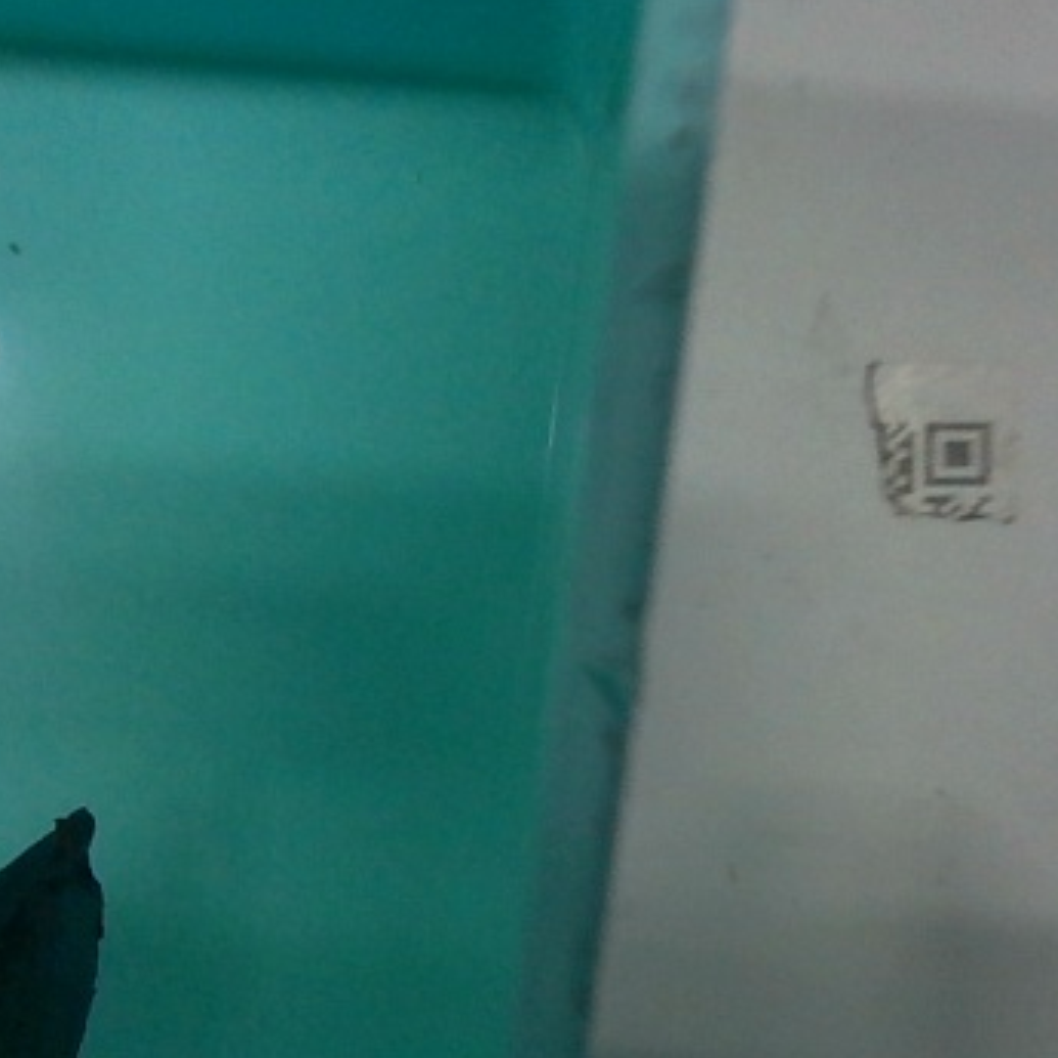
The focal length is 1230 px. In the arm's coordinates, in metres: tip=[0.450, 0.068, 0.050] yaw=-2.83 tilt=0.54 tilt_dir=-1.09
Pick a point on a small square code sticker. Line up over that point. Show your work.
Small square code sticker: pixel (955, 452)
Spot straight below the gripper: (611, 782)
Offset right in the picture ≈ 0.041 m
Offset up in the picture ≈ 0.042 m
Picture right, in the arm's axes = (cos(yaw), sin(yaw)) = (cos(-2.83), sin(-2.83)) = (-0.952, -0.307)
Picture up, in the arm's axes = (-sin(yaw), cos(yaw)) = (0.307, -0.952)
Move = offset right * picture right + offset up * picture up = 0.041 * (-0.952, -0.307) + 0.042 * (0.307, -0.952) = (-0.026, -0.053) m
New position = tip + move = (0.450, 0.068) + (-0.026, -0.053) = (0.424, 0.015) m
Length of the move = sqrt((-0.026)^2 + (-0.053)^2) = 0.059 m
Lined up to begin with (within 0.02 m)? 0.059 >= 0.02, so no
